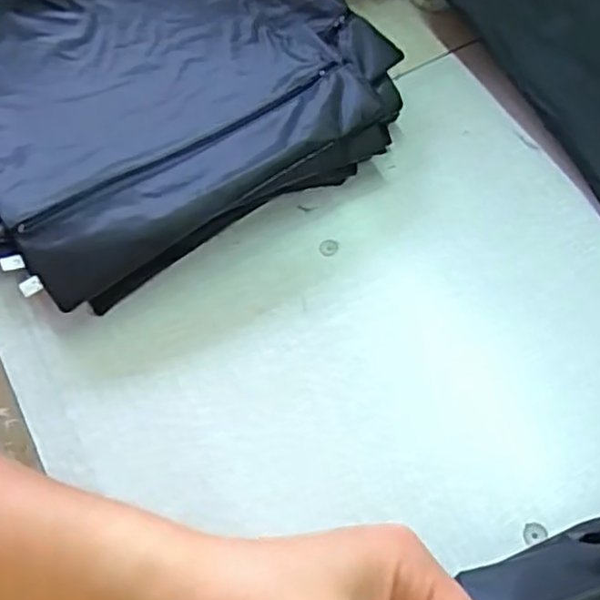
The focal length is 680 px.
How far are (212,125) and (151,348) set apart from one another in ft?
0.601

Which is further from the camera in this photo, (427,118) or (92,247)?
(427,118)

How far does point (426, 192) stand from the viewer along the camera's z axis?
0.534 meters

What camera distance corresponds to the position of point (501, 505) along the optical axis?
414 mm

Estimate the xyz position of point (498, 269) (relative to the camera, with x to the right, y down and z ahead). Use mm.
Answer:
(148, -22, 493)

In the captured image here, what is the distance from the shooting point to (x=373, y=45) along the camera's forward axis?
0.560 meters

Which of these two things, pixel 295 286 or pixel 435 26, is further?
pixel 435 26

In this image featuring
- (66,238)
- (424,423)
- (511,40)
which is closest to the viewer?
(424,423)

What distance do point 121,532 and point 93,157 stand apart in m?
0.353

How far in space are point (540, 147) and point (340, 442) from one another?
292 millimetres

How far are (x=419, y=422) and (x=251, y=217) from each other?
200 millimetres

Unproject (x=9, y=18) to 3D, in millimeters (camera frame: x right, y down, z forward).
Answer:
(-254, -248, 619)

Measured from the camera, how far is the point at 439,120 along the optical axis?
559 mm

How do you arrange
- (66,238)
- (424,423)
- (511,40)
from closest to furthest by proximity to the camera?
(424,423) → (66,238) → (511,40)

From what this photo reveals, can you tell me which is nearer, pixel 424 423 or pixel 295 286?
pixel 424 423

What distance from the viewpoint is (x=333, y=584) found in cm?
23.4

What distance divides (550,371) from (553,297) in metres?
0.058

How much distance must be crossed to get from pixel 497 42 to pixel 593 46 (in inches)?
3.33

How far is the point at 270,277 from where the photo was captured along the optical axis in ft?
1.646

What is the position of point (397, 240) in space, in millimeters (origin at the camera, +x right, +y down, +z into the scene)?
(75, -45, 514)

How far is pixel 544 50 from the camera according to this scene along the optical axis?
0.559 metres

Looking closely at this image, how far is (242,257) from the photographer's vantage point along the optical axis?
0.513 m

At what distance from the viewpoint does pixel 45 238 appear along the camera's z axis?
0.486m
